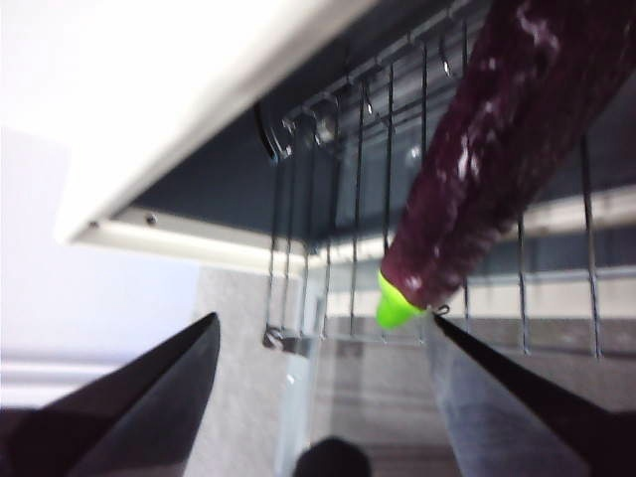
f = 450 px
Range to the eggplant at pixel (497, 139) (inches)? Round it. 5 in
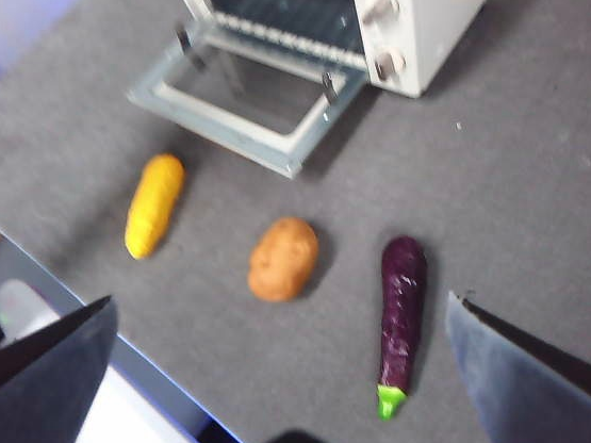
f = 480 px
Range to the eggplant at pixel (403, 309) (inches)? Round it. 17 in
